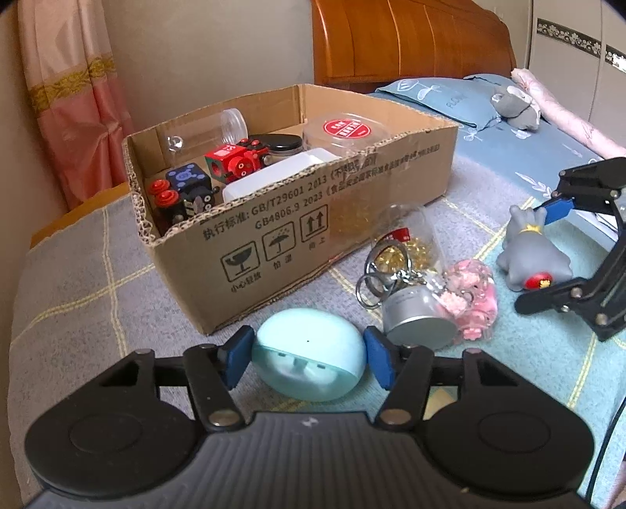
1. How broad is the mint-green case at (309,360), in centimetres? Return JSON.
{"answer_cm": 5}
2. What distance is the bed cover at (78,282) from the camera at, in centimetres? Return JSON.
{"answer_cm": 20}
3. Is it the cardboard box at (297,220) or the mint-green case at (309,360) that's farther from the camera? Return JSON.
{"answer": "cardboard box"}
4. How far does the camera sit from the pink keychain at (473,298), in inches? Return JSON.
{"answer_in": 6}
